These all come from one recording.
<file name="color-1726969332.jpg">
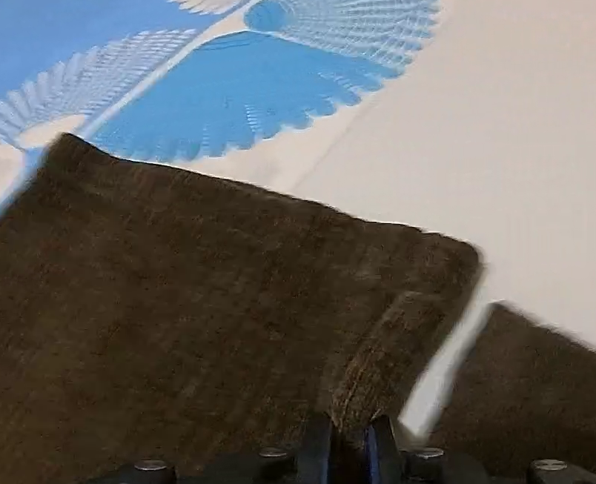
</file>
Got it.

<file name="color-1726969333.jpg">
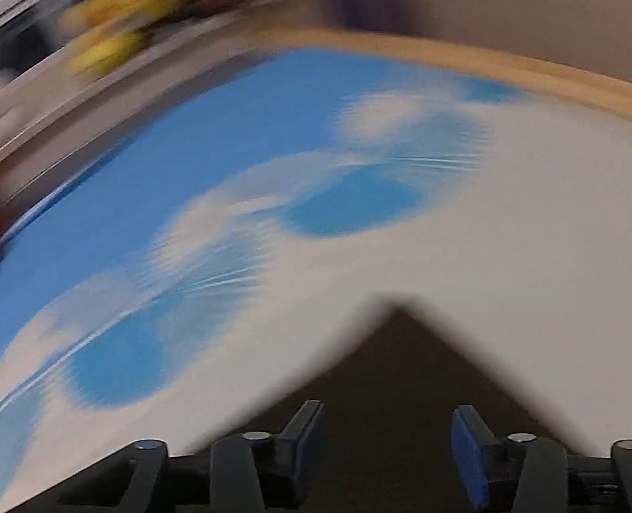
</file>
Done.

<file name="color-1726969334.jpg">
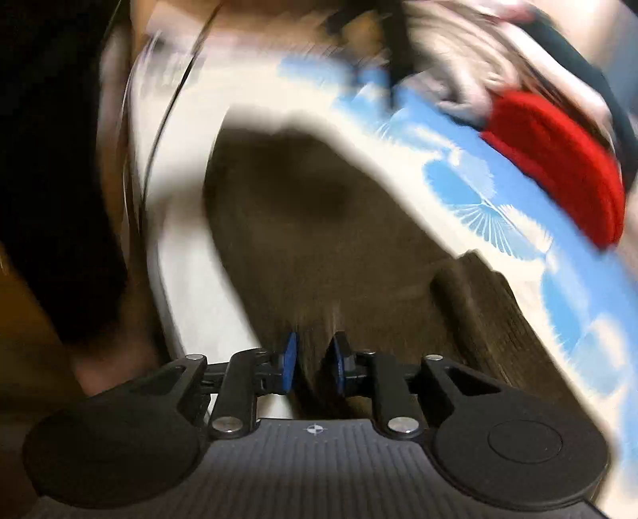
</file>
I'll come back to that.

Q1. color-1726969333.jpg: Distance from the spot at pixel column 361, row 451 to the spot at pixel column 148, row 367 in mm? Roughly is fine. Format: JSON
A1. {"answer_mm": 282}

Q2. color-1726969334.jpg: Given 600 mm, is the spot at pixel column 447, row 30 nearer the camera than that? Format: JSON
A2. {"answer": false}

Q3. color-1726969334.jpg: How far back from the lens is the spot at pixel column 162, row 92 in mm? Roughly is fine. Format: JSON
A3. {"answer_mm": 531}

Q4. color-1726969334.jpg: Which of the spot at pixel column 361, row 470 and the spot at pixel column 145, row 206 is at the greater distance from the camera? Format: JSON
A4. {"answer": "spot at pixel column 145, row 206"}

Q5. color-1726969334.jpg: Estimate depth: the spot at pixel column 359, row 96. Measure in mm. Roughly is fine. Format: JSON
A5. {"answer_mm": 770}

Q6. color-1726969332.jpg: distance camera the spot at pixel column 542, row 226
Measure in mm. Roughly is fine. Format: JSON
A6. {"answer_mm": 187}

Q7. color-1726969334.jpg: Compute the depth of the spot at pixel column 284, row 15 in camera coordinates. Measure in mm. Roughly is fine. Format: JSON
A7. {"answer_mm": 818}

